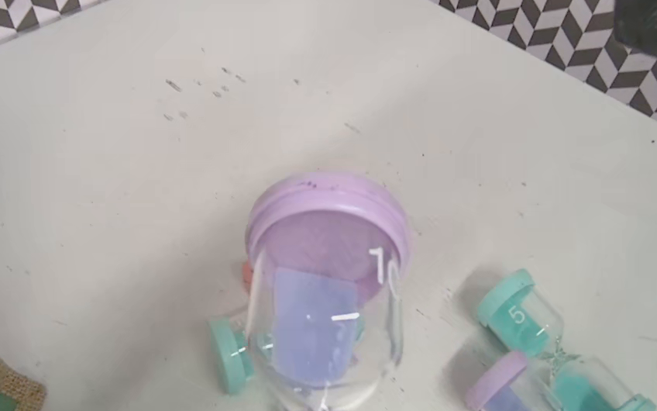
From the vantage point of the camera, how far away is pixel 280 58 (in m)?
0.51

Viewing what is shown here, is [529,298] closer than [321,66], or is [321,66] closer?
[529,298]

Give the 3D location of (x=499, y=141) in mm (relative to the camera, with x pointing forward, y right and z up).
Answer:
(475, 145, 53)

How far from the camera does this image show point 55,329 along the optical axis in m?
0.31

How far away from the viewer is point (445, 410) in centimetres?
32.0

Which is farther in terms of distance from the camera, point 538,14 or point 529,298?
point 538,14

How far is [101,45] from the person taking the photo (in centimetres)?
48.8

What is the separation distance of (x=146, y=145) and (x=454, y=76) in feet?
0.99

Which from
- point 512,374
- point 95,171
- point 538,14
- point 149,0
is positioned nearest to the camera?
point 512,374

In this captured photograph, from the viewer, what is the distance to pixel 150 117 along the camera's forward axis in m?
0.43

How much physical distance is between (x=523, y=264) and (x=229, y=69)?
297 mm

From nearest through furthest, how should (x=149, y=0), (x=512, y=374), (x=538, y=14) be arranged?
(x=512, y=374) → (x=149, y=0) → (x=538, y=14)

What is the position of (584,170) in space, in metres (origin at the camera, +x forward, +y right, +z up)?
(0.466, 0.209, 0.028)

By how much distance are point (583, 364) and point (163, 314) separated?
0.25 meters

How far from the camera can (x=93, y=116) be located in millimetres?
428

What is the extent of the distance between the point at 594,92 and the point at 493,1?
176 millimetres

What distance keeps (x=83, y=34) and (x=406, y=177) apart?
346mm

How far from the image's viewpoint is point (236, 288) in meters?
0.35

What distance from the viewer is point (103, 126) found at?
0.42 meters

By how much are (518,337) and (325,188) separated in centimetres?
23.9

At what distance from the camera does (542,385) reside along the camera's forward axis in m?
0.31

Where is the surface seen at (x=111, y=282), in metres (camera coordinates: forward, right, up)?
(0.337, -0.147, -0.049)

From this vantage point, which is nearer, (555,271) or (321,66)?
(555,271)
